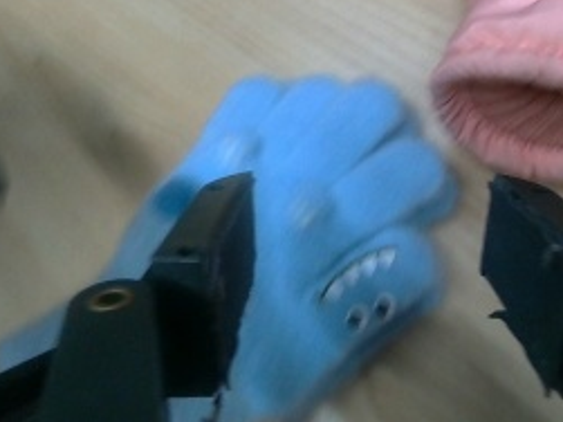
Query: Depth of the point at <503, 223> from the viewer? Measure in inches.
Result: Its depth is about 3.5 in.
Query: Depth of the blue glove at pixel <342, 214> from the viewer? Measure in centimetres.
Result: 13.1 cm from the camera.
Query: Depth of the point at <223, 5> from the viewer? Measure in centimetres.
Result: Estimated at 19.7 cm.
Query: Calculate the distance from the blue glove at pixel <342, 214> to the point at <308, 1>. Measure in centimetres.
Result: ~10.0 cm
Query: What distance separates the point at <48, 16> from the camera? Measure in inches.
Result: It's roughly 8.7 in from the lens.
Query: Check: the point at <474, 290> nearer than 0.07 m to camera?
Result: No.
